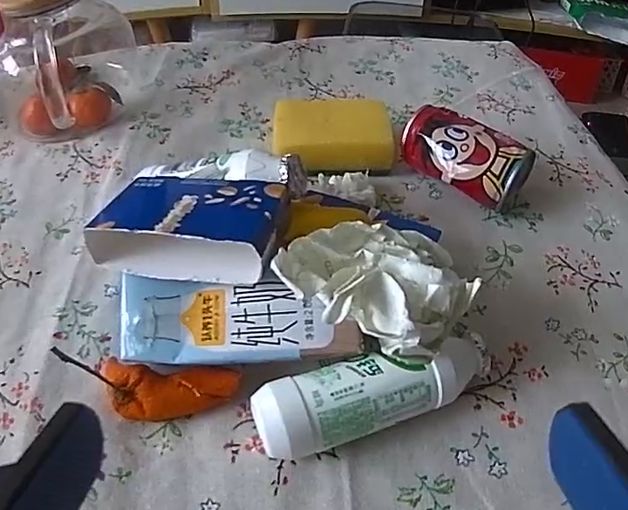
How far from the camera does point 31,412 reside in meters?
0.249

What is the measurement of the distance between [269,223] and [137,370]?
99 mm

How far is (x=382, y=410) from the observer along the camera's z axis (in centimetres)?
23.4

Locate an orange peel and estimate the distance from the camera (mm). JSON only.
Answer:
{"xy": [168, 386], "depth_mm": 251}

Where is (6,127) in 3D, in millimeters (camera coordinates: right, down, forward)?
(-287, -119, 432)

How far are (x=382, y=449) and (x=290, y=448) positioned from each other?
0.051 meters

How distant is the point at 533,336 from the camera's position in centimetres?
29.1

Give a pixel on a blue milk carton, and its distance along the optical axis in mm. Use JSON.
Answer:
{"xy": [218, 321], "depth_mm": 254}

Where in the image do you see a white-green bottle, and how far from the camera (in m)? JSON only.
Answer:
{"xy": [362, 396], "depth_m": 0.231}

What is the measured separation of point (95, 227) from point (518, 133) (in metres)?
0.347

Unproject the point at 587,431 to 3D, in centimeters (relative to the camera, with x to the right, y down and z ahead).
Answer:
(5.5, 3.5, 9.3)

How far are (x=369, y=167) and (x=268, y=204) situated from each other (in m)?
0.148

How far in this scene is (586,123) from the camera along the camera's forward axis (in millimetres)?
797

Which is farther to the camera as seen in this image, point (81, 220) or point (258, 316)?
point (81, 220)

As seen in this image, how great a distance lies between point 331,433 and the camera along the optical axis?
0.748 feet

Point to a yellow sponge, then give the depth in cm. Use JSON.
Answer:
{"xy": [334, 134], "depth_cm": 37.2}

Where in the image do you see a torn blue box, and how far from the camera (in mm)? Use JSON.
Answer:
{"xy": [187, 226], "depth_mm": 237}

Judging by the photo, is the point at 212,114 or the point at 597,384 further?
the point at 212,114

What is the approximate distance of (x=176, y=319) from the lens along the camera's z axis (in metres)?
0.254

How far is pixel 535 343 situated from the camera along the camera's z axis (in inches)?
11.35

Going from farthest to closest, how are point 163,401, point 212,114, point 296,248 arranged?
1. point 212,114
2. point 163,401
3. point 296,248

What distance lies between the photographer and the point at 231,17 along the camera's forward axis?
2.919ft

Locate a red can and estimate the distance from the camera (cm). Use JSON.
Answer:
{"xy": [466, 155], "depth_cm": 34.2}
